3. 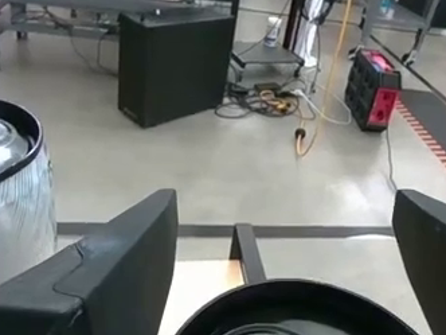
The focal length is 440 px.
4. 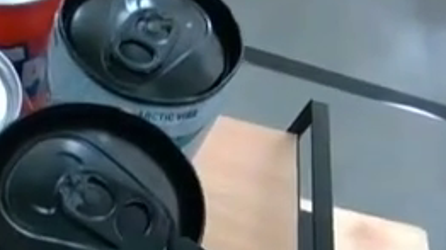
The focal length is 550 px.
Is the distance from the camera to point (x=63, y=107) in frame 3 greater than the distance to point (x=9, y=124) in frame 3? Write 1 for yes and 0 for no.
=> 1
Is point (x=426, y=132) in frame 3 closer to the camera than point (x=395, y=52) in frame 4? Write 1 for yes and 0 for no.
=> 0
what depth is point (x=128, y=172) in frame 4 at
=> About 0.13 meters.
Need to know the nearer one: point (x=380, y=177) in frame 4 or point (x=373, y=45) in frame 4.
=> Point (x=380, y=177) in frame 4.
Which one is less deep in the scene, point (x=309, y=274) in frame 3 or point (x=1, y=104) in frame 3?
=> Point (x=1, y=104) in frame 3.
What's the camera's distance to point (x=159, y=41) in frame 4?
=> About 0.16 meters.
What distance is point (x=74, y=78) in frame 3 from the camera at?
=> About 2.74 meters.
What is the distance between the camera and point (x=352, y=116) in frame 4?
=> About 1.85 meters.
